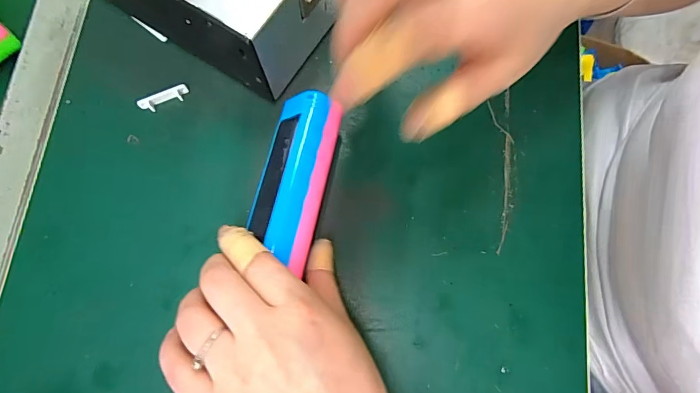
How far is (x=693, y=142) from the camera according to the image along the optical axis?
0.183 metres

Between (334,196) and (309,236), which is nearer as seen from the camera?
(309,236)

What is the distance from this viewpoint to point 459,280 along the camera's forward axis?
27.0 centimetres

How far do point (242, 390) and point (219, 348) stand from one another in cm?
2.3

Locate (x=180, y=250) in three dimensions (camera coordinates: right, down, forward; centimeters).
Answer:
(-11.8, 3.7, 27.1)

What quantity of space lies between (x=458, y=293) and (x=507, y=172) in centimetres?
9.6

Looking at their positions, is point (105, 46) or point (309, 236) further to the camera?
point (105, 46)

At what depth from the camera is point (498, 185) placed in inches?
11.22

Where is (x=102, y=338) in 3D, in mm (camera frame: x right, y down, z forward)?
(-163, 93, 255)

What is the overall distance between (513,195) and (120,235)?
0.925ft

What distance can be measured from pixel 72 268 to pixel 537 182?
0.334 metres

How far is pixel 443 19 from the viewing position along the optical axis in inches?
6.11

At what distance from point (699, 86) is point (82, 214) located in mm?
375

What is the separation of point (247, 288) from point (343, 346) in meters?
0.056

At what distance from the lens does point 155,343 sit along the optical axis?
0.255m

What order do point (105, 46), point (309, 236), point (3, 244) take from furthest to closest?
point (105, 46) > point (3, 244) > point (309, 236)

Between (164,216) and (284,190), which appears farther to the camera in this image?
(164,216)

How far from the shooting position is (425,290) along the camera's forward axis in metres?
0.269

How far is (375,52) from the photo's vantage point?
156 mm

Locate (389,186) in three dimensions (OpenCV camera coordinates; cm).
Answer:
(2.9, -0.8, 28.6)

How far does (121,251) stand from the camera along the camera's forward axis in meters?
0.270

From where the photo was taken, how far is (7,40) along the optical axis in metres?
0.290

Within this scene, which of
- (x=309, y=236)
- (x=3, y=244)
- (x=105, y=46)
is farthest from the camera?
(x=105, y=46)
